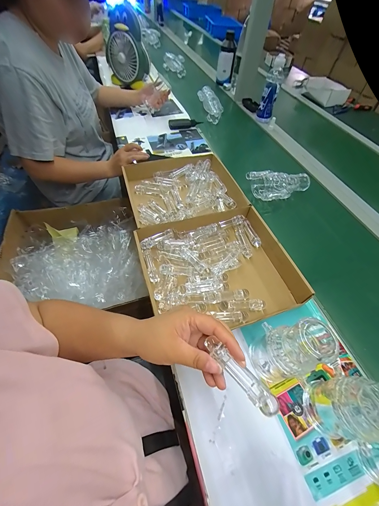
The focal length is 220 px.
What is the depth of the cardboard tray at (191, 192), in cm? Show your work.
Opposite edges: (129, 199), (233, 178)
True size ≈ 32.5 cm
Size in the image = √((233 - 129)² + (199 - 178)²) = 106 px
Depth = focal length · true size / size in the image = 220 · 32.5 / 106 = 67.5 cm
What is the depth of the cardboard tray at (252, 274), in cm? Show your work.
Opposite edges: (153, 311), (306, 279)
True size ≈ 35.9 cm
Size in the image = √((306 - 153)² + (311 - 279)²) = 156 px
Depth = focal length · true size / size in the image = 220 · 35.9 / 156 = 50.6 cm
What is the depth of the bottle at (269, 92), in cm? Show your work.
Opposite edges: (283, 53), (261, 122)
True size ≈ 31.3 cm
Size in the image = √((283 - 261)² + (122 - 53)²) = 72 px
Depth = focal length · true size / size in the image = 220 · 31.3 / 72 = 95.6 cm
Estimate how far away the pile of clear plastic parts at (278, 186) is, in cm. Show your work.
Opposite edges: (250, 187), (310, 182)
True size ≈ 19.0 cm
Size in the image = √((310 - 250)² + (187 - 182)²) = 60 px
Depth = focal length · true size / size in the image = 220 · 19.0 / 60 = 69.7 cm
